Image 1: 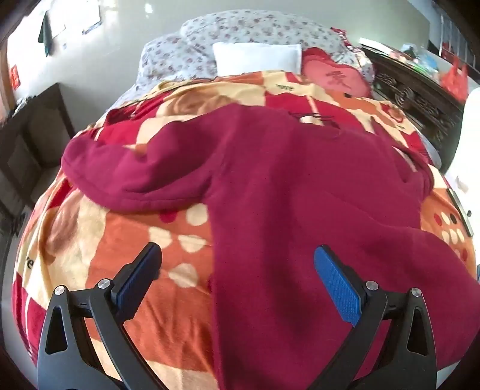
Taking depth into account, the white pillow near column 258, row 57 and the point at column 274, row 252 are 795 mm apart.
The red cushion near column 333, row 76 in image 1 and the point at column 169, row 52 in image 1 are 802 mm apart.
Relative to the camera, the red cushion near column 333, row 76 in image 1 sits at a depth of 661 mm.
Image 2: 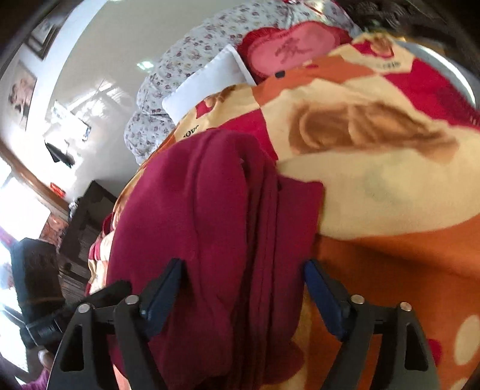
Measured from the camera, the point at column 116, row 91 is 845 mm away.
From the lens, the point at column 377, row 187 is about 112 mm away.
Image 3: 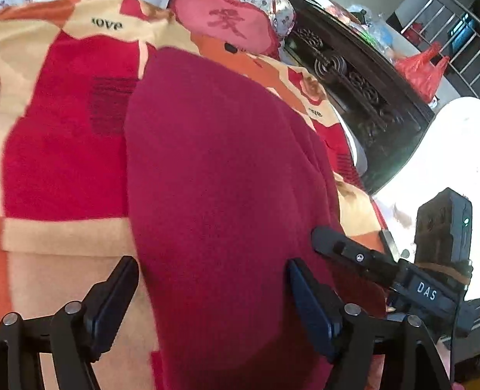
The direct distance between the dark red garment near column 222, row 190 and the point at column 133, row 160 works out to 56 mm.
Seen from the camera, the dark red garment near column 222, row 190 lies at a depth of 128 mm.
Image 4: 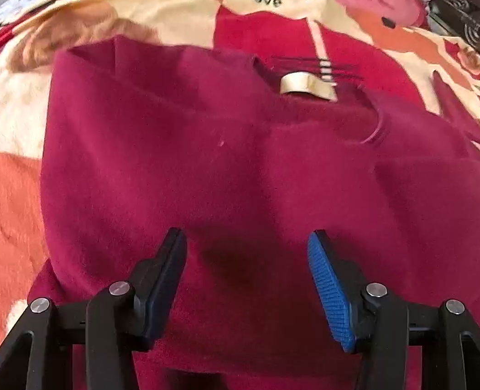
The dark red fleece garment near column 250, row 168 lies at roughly 140 mm from the camera.
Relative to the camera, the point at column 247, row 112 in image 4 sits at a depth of 155 mm.
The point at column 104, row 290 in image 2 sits 111 mm from the camera.
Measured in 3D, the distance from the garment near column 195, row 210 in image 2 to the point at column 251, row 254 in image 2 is 46 mm.
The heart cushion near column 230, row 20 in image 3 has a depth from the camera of 581 mm.
